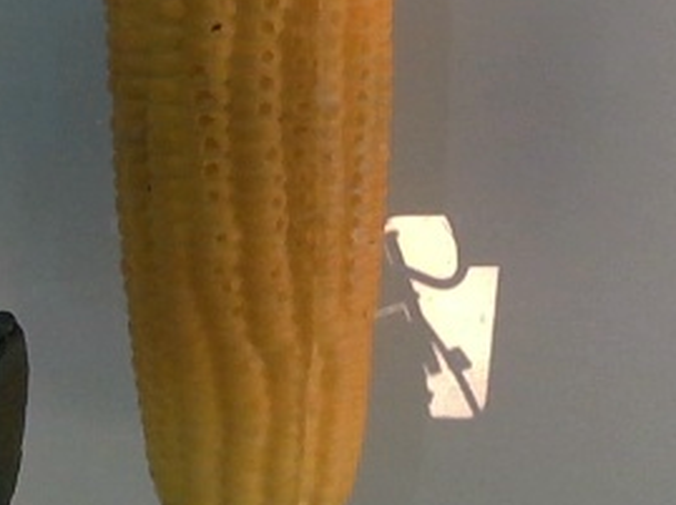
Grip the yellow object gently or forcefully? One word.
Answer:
Gently
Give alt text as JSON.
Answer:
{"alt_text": "A yellow corn cob in front of a plain grey surface, with a bright patch of light to its right."}
Tell me which of the point at <536, 126> and the point at <189, 177> sits nearer to the lens.
Answer:
point at <189, 177>
Has the corn at <252, 94> got more than 40 centimeters of space between it and the camera? Answer yes or no.
Answer:
no
Let me check the distance from the corn at <252, 94> to the point at <536, 126>. [cm] Just the number.
Answer:
8.0
How far away does the point at <654, 33> sit from the point where this was shot (cm)? Just the number.
Answer:
20.9
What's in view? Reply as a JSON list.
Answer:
["corn cob", "plain grey surface", "bright patch of light with dark shadow lines", "dark object at the left edge"]
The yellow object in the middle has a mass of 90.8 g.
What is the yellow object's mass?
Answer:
90.8 g
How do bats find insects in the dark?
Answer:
Many bats use echolocation, making calls and listening for the echoes.
